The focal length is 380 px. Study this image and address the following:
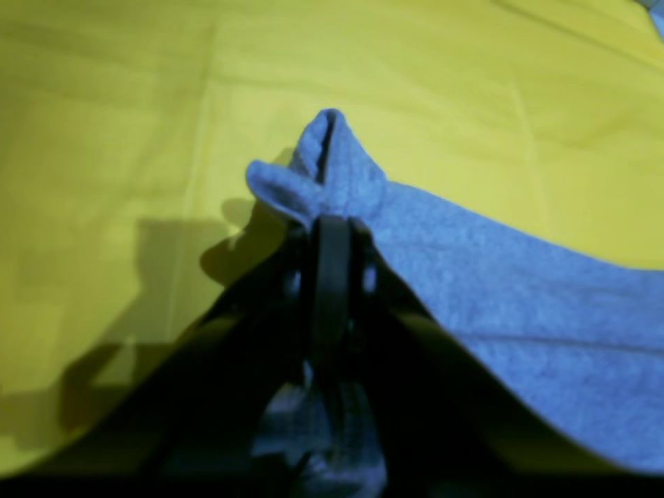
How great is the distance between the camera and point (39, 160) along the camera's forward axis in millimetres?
172

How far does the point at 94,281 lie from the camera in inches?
6.28

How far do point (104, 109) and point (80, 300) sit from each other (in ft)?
0.325

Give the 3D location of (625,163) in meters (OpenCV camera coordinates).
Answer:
(0.197, -0.057, 0.257)

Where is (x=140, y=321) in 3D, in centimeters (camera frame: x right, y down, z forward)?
(-8.2, 3.1, 15.7)

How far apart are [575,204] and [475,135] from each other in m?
0.075

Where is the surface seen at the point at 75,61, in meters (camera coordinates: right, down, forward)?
(-0.135, -0.099, 0.193)

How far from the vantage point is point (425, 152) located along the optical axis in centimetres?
22.3

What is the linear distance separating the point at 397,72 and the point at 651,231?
0.620 ft

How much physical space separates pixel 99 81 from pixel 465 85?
0.218 meters

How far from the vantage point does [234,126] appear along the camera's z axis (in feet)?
0.662

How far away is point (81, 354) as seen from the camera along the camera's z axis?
14.9 centimetres

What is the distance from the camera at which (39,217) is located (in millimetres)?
163

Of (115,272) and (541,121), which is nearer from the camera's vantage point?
(115,272)

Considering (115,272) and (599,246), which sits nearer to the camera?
(115,272)

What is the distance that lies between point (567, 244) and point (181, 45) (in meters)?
0.251

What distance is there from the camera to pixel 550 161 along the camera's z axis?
9.57 inches

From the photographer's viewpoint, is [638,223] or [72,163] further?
[638,223]

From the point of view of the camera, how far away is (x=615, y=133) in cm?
26.6

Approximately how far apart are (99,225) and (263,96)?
0.362 ft

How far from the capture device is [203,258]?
173mm
